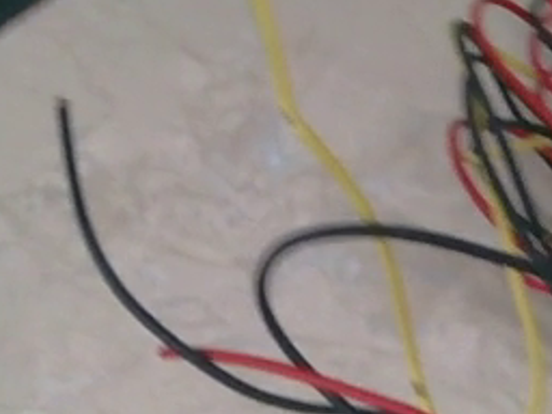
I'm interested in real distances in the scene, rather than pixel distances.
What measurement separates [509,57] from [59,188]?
22.8cm

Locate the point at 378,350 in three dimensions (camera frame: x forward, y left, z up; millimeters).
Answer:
(307, -37, -52)

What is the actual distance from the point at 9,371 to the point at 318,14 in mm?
218

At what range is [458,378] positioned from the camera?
0.288m

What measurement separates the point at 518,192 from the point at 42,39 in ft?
0.956

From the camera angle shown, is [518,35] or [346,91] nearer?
[518,35]

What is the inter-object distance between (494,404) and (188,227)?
0.157m

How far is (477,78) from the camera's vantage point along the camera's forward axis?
0.319m

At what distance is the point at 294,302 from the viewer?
0.332 meters

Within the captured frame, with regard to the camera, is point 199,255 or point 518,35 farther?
point 199,255

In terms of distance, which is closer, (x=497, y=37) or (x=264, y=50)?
(x=497, y=37)

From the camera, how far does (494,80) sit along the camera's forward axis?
31.6 centimetres

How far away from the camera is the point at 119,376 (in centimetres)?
36.4

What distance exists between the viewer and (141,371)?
360 millimetres

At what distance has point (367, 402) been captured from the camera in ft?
0.989

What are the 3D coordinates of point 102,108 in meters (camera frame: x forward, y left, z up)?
(0.429, 0.086, 0.049)

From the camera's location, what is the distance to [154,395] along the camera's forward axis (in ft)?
1.155

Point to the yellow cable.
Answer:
[279,93]
